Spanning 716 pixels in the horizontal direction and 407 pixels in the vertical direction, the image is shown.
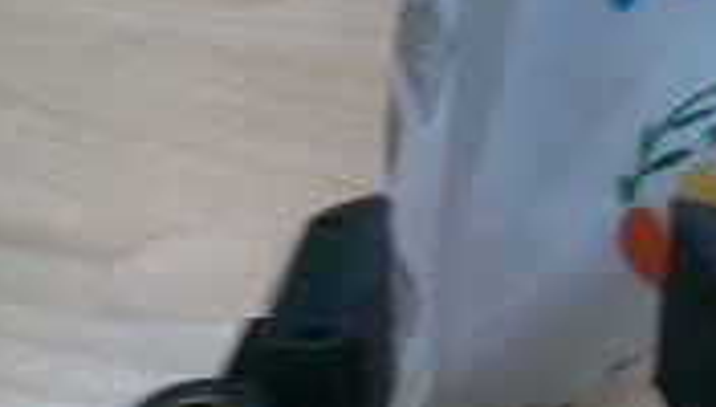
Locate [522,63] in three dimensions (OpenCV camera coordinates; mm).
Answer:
(16, -13, 83)

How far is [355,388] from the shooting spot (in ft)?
0.244

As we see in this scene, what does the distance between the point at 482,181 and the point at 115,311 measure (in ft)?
0.402

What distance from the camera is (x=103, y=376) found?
0.179 m

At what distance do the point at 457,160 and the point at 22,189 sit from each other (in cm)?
15.8

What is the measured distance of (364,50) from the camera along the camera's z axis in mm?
249

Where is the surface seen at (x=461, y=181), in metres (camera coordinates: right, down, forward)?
(0.010, -0.002, 0.087)

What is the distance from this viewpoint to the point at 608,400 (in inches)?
6.60

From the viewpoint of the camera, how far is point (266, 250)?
200 mm

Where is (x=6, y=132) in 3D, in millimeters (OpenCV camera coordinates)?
(-87, -17, 232)

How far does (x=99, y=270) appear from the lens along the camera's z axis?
198 mm

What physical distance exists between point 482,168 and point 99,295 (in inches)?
5.04

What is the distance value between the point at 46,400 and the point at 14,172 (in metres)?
0.068

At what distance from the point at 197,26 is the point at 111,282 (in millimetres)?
94

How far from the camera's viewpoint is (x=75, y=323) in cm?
18.9

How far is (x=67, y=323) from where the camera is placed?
7.43 inches

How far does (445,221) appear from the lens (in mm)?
89
